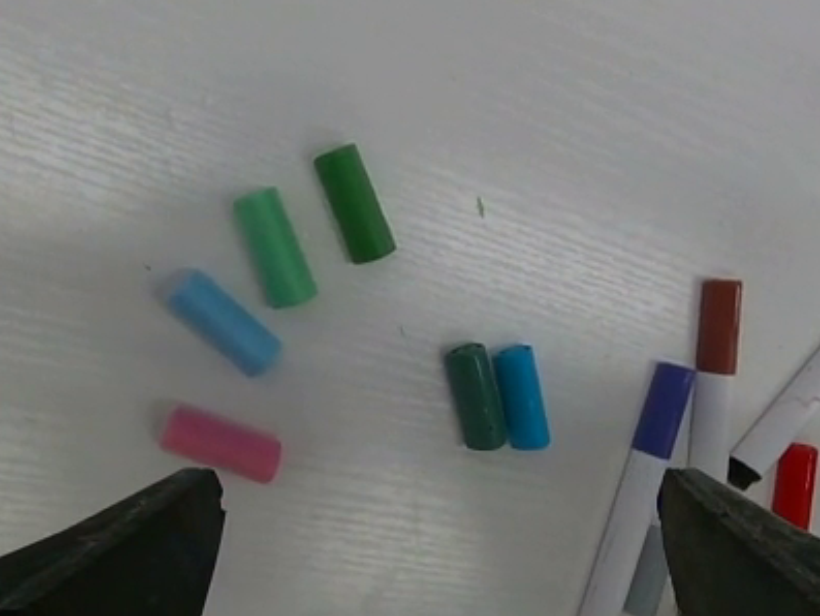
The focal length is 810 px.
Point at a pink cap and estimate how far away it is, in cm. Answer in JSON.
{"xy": [197, 435], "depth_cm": 21.2}
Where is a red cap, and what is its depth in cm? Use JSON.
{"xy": [798, 468], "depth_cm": 28.4}
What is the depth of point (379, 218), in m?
0.214
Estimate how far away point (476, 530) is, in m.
0.250
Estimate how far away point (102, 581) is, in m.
0.103
